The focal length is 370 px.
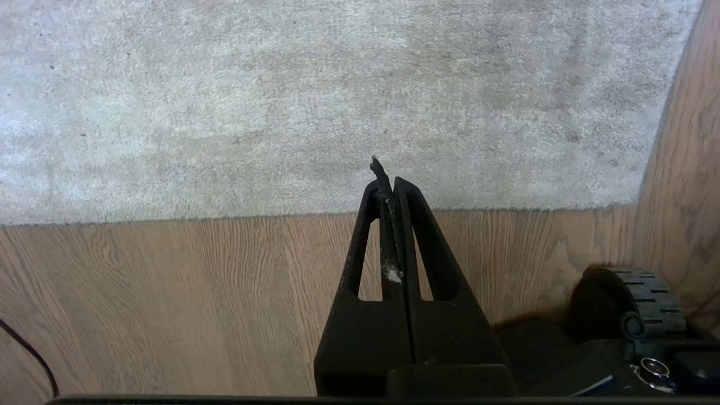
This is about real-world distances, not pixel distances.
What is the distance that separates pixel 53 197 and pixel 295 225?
1.153 ft

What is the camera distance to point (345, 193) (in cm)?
49.4

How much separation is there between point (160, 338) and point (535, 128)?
0.672 metres

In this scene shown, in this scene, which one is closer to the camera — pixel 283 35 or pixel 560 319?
pixel 283 35

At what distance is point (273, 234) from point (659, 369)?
1.572 feet

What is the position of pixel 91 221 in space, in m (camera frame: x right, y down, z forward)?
(-0.399, 0.019, 0.540)

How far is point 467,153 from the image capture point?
46.6 cm

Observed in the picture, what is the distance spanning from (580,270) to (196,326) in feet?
2.023

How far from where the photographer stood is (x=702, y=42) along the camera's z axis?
420 mm

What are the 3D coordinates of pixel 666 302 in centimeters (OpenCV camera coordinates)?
(36.2, 11.0, 42.8)

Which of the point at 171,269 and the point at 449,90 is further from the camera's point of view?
the point at 171,269

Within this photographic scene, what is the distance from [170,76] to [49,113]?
0.177 metres

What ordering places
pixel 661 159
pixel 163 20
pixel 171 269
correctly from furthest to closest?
pixel 171 269
pixel 661 159
pixel 163 20

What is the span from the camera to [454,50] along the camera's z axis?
41.9cm

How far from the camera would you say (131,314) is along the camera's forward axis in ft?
2.007

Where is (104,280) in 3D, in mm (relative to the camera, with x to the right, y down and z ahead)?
(-414, 116, 588)

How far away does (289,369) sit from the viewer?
63.7cm

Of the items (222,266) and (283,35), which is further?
(222,266)

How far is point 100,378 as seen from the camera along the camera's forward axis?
2.214ft

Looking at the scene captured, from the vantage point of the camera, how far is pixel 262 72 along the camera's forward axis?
0.436 meters

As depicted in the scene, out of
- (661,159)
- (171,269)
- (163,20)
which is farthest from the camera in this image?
(171,269)

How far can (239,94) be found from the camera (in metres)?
0.448

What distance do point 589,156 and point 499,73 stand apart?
0.520 feet
